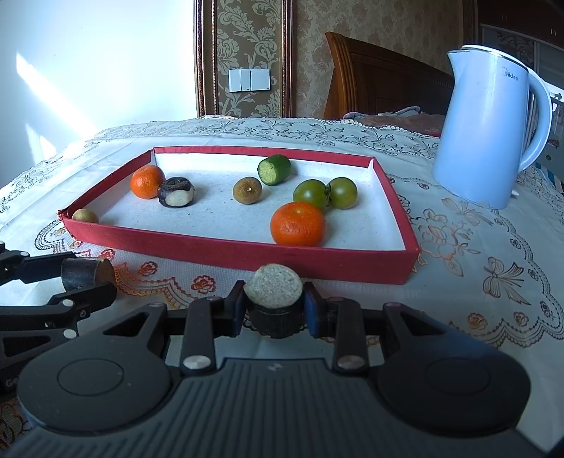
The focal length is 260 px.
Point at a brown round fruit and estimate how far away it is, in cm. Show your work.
Location: (246, 190)
Opposite edges: (232, 190), (262, 190)
Span in the image = 262 − 232 = 30 px
True span ≈ 3.0 cm
Distance = focal length × true span / span in the image = 260 × 3.0 / 30 = 26.0 cm
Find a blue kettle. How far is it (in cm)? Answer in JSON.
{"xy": [490, 134], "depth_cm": 25.4}
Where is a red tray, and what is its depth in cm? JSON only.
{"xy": [225, 252], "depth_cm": 18.1}
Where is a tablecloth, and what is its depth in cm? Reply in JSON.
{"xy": [475, 246], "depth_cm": 21.4}
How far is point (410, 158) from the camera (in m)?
0.429
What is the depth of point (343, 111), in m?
1.119
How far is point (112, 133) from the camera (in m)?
0.635
